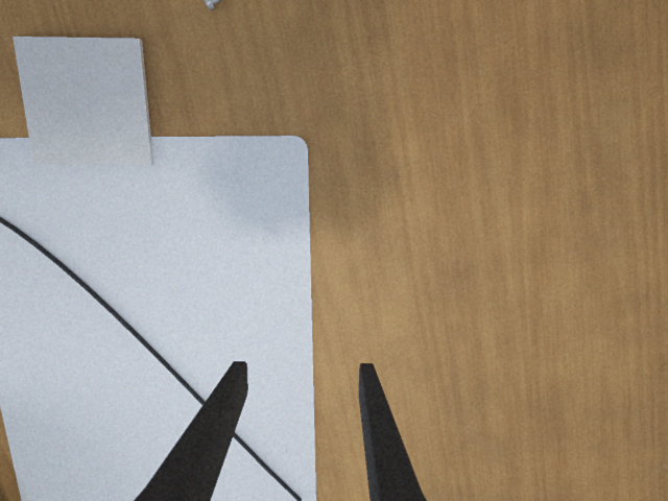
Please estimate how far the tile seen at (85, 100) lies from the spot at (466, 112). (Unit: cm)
22.9
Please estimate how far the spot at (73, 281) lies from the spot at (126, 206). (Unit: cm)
6.4
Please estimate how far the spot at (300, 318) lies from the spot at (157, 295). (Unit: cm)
9.7
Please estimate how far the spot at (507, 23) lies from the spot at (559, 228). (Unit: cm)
13.3
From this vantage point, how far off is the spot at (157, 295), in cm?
25.7
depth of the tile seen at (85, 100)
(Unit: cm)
22.6
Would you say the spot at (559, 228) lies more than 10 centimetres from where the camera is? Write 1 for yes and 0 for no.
1
